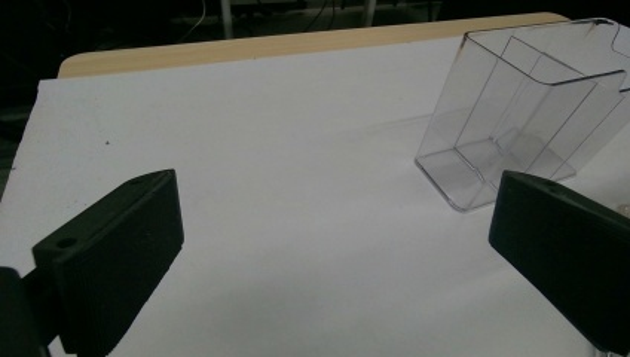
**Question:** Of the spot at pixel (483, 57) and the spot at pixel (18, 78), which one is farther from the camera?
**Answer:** The spot at pixel (18, 78)

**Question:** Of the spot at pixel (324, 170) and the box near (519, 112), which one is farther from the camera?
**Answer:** The spot at pixel (324, 170)

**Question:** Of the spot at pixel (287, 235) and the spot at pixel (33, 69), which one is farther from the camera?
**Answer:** The spot at pixel (33, 69)

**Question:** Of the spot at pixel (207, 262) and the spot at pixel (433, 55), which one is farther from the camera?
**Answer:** The spot at pixel (433, 55)

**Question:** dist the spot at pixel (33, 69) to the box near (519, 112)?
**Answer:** 1449 millimeters

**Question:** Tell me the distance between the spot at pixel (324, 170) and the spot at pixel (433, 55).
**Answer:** 248 millimeters

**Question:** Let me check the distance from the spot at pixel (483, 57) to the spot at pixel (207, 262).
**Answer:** 195 millimeters

